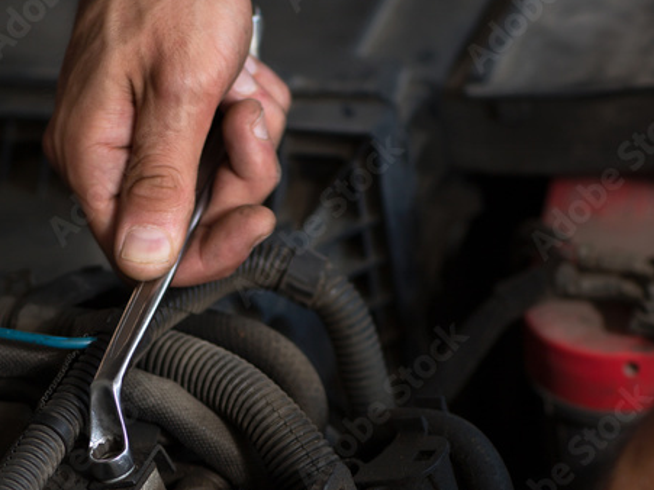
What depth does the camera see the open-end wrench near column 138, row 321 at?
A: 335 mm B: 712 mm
B
